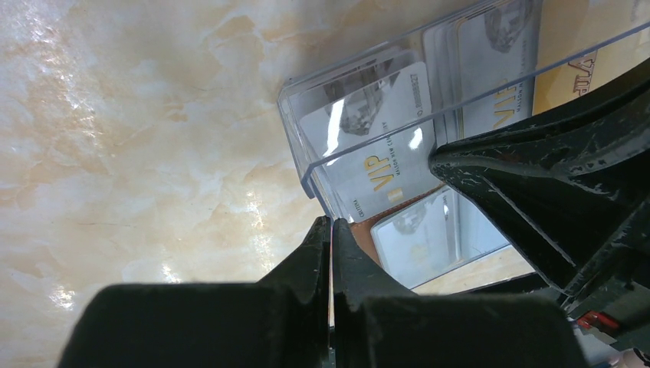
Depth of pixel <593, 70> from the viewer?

16.8 centimetres

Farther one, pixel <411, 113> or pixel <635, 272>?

pixel <411, 113>

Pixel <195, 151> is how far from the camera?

15.3 centimetres

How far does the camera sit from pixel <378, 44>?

14.5 centimetres

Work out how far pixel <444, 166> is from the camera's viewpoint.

15.8 centimetres

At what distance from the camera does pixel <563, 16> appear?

14.7 centimetres

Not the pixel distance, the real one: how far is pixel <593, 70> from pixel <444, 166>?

9.5 centimetres

